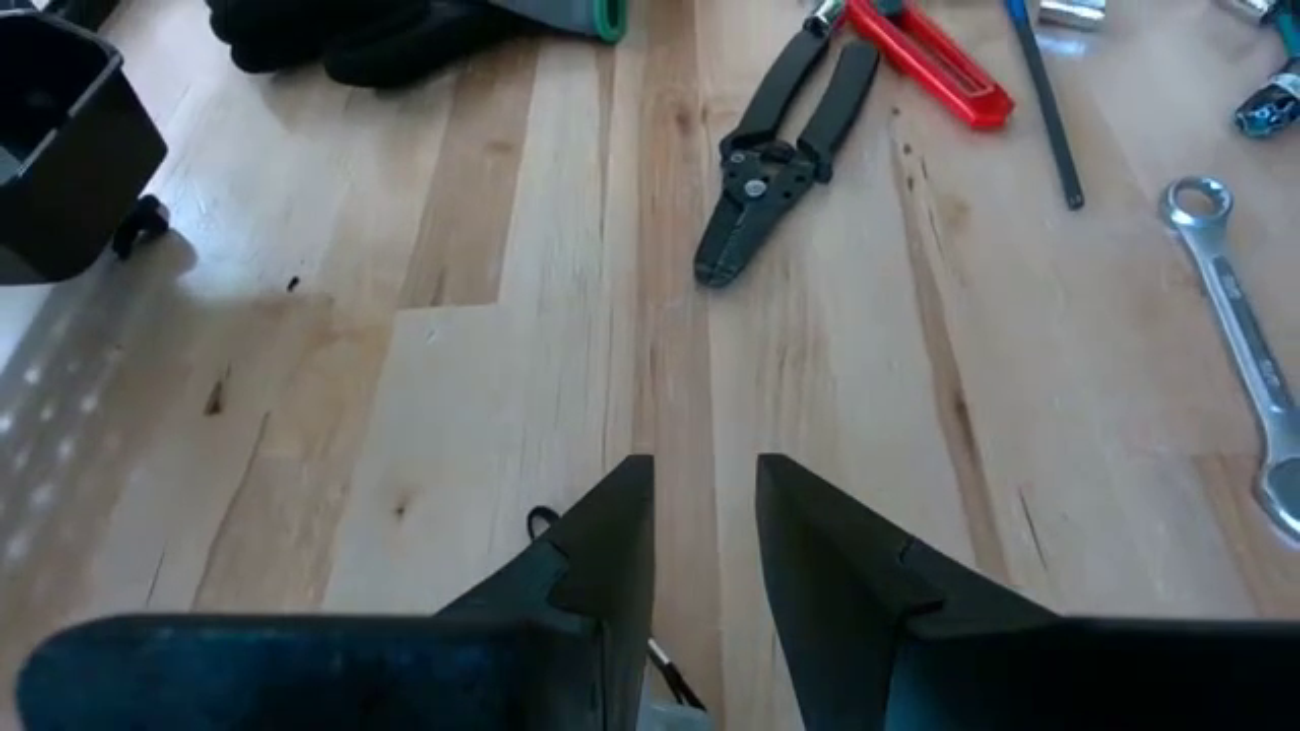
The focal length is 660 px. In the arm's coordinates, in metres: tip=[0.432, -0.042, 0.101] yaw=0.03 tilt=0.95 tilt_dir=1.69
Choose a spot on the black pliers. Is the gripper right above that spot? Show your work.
Black pliers: at (768, 169)
Spot straight below the gripper: (738, 632)
Error right in the picture ≈ 0.028 m
Error up in the picture ≈ 0.189 m
Picture right, in the arm's axes = (cos(yaw), sin(yaw)) = (cos(0.03), sin(0.03)) = (1.000, 0.030)
Picture up, in the arm's axes = (-sin(yaw), cos(yaw)) = (-0.030, 1.000)
Move = error right × picture right + error up × picture up = 0.028 × (1.000, 0.030) + 0.189 × (-0.030, 1.000) = (0.022, 0.190) m
Target = tip + move = (0.432, -0.042) + (0.022, 0.190) = (0.454, 0.148) m
Length of the move = √(0.022² + 0.190²) = 0.191 m
Lined up (within 0.02 m)? 0.191 ≥ 0.02, so no
